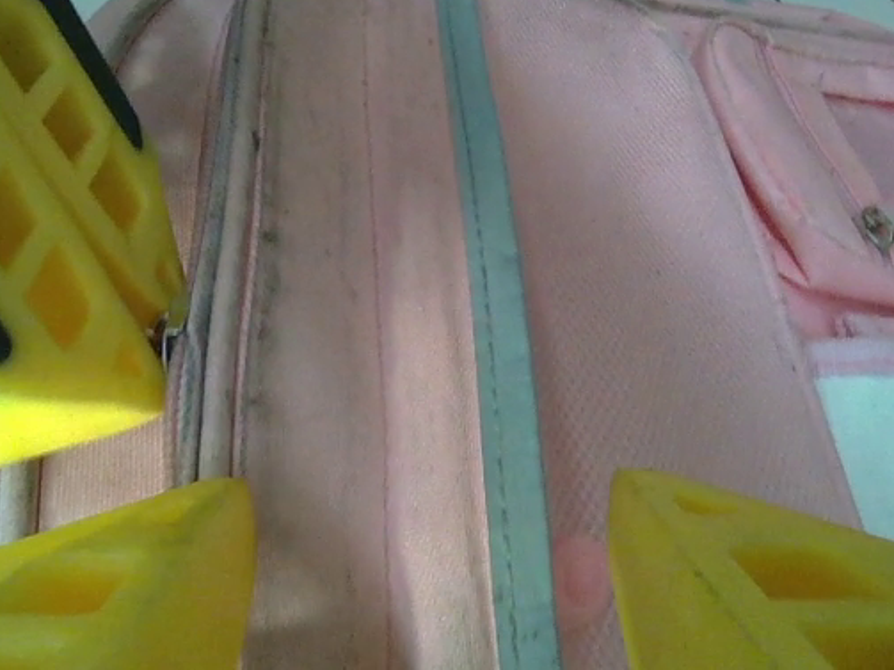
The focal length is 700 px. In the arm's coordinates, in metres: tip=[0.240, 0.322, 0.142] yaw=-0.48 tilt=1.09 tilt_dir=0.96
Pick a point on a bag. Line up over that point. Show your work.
Bag: at (530, 230)
Where the gripper would land: (398, 539)
Gap right in the image ≈ 0.031 m
Gap up in the image ≈ 0.069 m
Image right, in the arm's axes = (cos(yaw), sin(yaw)) = (cos(-0.48), sin(-0.48)) = (0.887, -0.462)
Image up, in the arm's axes = (-sin(yaw), cos(yaw)) = (0.462, 0.887)
Move = gap right × image right + gap up × image up = 0.031 × (0.887, -0.462) + 0.069 × (0.462, 0.887) = (0.059, 0.047) m
New position = tip + move = (0.240, 0.322) + (0.059, 0.047) = (0.299, 0.369) m
Distance to move = √(0.059² + 0.047²) = 0.075 m
Lined up to begin with (within 0.02 m)? 0.075 ≥ 0.02, so no
